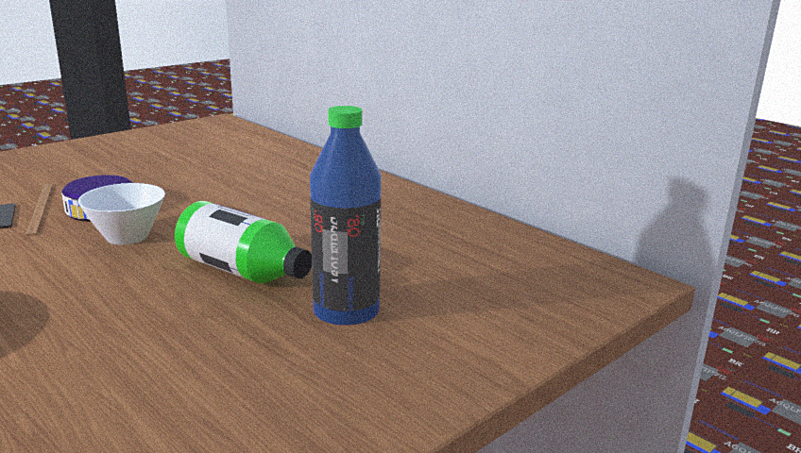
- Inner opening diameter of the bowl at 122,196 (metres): 0.091 m
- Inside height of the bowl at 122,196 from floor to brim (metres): 0.046 m
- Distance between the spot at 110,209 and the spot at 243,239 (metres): 0.240 m
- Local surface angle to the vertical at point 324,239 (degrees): 0°
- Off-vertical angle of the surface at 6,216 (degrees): 90°
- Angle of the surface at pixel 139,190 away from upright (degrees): 22°
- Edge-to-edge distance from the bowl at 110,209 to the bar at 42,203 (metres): 0.073 m
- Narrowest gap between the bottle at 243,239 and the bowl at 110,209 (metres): 0.063 m
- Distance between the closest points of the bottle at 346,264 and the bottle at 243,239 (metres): 0.021 m
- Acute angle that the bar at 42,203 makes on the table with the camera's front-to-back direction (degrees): 19°
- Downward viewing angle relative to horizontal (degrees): 23°
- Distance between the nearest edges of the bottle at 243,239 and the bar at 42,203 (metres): 0.203 m
